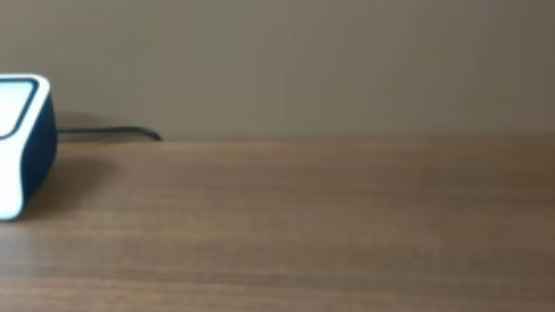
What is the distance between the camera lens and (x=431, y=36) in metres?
0.60

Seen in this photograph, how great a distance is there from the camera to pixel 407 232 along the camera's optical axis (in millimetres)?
484

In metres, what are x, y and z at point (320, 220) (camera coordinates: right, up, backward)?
(0.030, -0.049, -0.498)

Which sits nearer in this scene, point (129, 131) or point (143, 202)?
point (143, 202)

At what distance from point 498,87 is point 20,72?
0.45 m

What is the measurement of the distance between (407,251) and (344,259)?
44 millimetres

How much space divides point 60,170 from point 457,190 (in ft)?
1.12

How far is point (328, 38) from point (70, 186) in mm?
267

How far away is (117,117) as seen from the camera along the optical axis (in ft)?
2.06

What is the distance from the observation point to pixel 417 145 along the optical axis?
62.0cm

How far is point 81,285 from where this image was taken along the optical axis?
417 mm

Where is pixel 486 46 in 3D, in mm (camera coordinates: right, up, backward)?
(177, 95, -602)

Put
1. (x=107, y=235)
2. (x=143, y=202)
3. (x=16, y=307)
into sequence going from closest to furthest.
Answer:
(x=16, y=307) < (x=107, y=235) < (x=143, y=202)

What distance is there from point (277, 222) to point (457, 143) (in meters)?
0.21

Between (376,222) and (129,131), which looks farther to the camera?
(129,131)

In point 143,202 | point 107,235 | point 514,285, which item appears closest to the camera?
point 514,285

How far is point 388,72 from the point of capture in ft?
2.00

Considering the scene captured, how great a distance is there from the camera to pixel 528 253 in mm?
460

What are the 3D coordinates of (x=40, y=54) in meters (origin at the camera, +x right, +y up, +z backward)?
(-0.230, 0.100, -0.595)

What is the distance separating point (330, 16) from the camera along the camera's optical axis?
1.924ft

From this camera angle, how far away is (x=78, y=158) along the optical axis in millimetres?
602

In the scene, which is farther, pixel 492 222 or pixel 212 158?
pixel 212 158

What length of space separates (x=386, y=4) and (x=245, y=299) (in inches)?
11.93
